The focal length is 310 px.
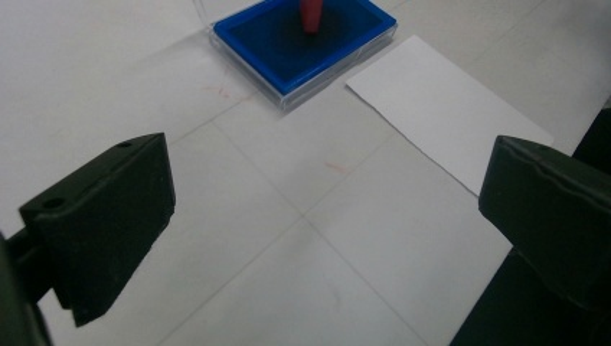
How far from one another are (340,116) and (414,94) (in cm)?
6.9

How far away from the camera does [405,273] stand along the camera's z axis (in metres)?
0.18

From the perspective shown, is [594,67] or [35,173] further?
[594,67]

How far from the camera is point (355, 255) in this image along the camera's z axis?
0.608ft

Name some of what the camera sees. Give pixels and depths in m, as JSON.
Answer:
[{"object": "tray", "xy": [303, 43], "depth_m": 0.241}]

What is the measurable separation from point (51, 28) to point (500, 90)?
0.37 m

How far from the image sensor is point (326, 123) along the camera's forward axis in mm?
227

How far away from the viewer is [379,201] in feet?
0.67

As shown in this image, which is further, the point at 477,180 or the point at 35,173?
the point at 477,180

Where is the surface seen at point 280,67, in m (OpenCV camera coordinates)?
(-0.018, -0.077, 0.226)

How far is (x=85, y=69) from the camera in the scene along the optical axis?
0.22m

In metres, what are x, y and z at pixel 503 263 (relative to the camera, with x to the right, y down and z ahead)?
(0.127, 0.057, 0.199)

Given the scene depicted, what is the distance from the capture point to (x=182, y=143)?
20.4 centimetres

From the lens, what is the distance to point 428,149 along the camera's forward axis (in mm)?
230

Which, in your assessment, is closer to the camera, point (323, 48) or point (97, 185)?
point (97, 185)

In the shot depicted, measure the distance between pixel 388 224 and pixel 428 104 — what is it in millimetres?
112

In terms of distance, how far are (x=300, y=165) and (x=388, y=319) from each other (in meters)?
0.11

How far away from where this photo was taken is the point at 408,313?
17.5 cm
